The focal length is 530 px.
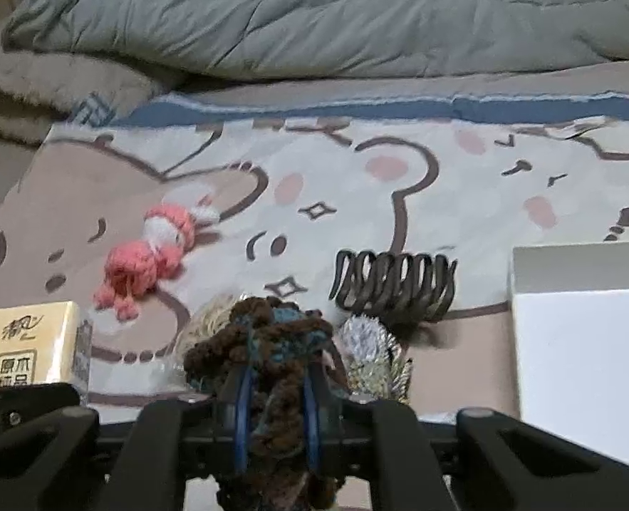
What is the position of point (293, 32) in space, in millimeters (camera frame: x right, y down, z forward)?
(-29, -336, 749)

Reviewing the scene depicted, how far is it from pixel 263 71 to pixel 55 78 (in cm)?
33.1

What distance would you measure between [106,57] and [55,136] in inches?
7.19

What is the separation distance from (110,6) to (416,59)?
47.6cm

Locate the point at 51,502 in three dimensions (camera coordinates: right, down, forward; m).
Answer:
(-0.035, 0.034, 0.060)

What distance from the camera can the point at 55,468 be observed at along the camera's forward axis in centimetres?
6.5

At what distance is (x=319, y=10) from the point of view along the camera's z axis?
754 millimetres

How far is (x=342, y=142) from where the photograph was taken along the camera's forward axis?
596 mm

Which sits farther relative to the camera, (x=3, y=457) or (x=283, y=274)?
(x=283, y=274)

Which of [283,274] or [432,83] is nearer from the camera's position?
[283,274]

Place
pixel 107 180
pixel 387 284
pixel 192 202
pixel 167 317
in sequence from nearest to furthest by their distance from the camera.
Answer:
pixel 387 284 < pixel 167 317 < pixel 192 202 < pixel 107 180

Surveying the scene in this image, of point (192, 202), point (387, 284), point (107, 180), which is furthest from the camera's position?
point (107, 180)

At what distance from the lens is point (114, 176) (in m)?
0.625

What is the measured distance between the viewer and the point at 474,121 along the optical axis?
60.4 centimetres

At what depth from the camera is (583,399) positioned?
1.080 feet

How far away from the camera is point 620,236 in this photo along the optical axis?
17.05 inches

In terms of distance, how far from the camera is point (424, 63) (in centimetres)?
73.8

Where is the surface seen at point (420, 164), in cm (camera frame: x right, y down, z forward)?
(11.4, -9.7, 55.3)

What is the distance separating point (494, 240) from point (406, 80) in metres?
0.374

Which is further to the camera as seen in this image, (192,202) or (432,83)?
(432,83)

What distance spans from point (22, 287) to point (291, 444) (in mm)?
496

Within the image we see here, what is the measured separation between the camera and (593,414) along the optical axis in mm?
319

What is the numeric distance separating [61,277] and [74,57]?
428mm
